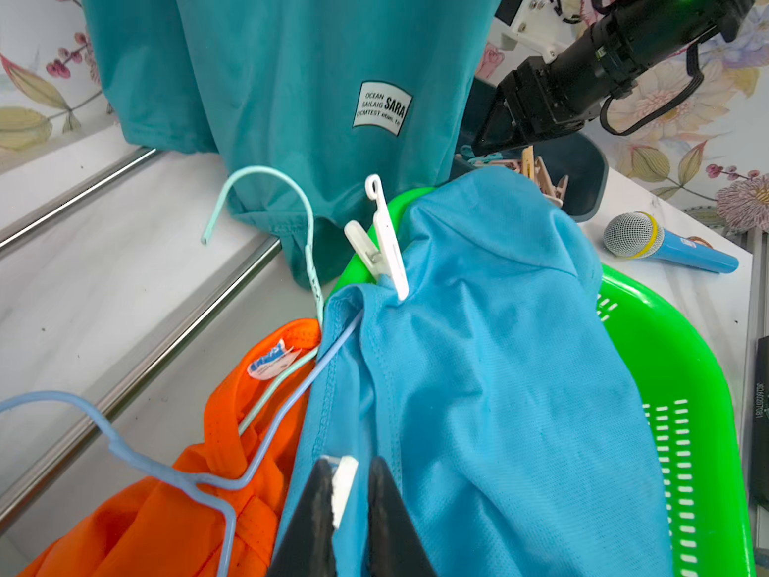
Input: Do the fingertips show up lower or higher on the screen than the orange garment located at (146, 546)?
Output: higher
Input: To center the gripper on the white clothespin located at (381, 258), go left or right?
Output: right
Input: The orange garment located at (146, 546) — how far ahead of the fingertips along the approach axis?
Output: 0.8 cm
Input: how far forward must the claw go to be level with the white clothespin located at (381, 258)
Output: 14.1 cm
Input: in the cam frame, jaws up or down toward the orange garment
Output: down
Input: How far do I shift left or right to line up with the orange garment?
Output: 7.6 cm left
